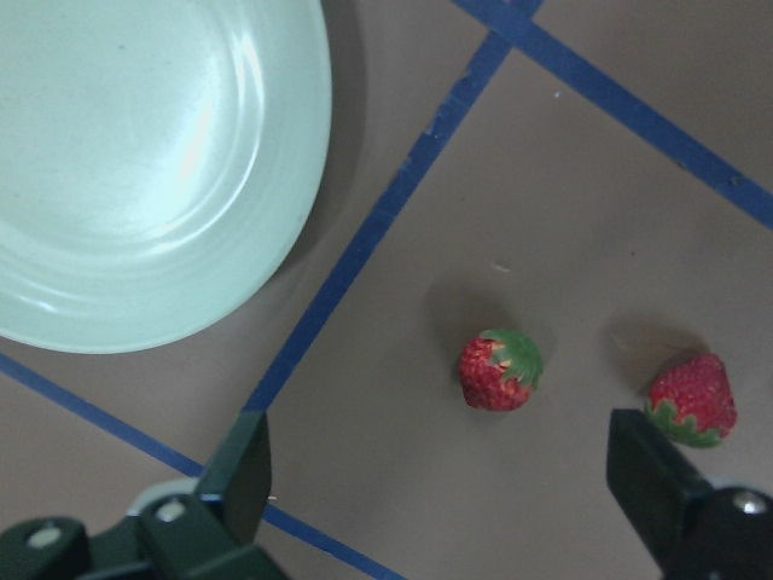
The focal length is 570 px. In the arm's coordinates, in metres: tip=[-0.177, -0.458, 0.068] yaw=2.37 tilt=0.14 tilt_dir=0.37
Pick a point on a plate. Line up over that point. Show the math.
Plate: at (164, 133)
Going straight down, the gripper lands at: (438, 319)
Offset right in the picture ~ -0.102 m
Offset up in the picture ~ 0.076 m
Picture right, in the arm's axes = (cos(yaw), sin(yaw)) = (cos(2.37), sin(2.37)) = (-0.717, 0.697)
Picture up, in the arm's axes = (-sin(yaw), cos(yaw)) = (-0.697, -0.717)
Move = offset right * picture right + offset up * picture up = -0.102 * (-0.717, 0.697) + 0.076 * (-0.697, -0.717) = (0.020, -0.126) m
Target = tip + move = (-0.177, -0.458) + (0.020, -0.126) = (-0.157, -0.584) m
Distance to move = sqrt(0.020**2 + (-0.126)**2) = 0.128 m
Lined up before moving (within 0.02 m)? 0.128 >= 0.02, so no
